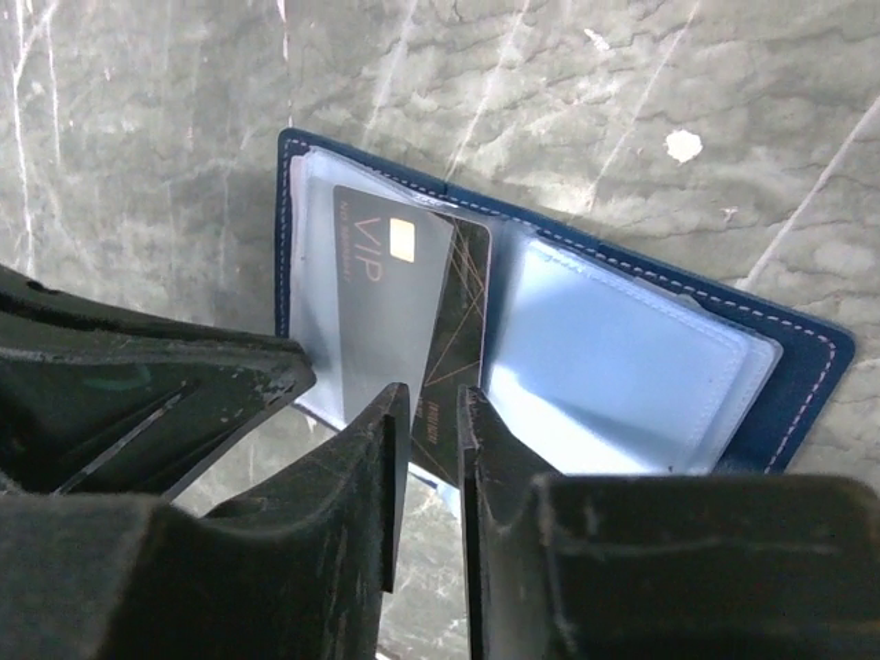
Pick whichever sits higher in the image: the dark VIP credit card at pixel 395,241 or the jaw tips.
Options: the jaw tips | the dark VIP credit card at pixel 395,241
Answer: the dark VIP credit card at pixel 395,241
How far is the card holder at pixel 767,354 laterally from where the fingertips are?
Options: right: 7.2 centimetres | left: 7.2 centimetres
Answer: right: 7.2 centimetres
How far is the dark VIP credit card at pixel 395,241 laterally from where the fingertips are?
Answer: Left: 1.1 centimetres.
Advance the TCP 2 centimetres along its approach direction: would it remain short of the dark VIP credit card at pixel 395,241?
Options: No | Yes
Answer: Yes
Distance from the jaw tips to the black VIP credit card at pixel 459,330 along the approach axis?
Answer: 2.1 centimetres.
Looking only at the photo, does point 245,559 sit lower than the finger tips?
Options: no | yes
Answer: yes
